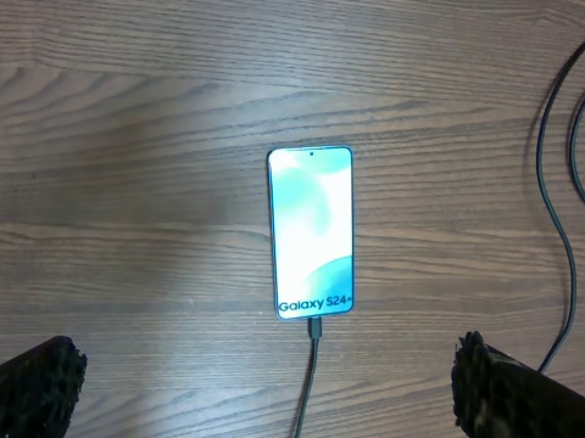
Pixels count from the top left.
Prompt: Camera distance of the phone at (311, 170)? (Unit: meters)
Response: about 0.34 meters

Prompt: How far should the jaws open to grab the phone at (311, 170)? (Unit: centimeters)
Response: about 7 centimeters

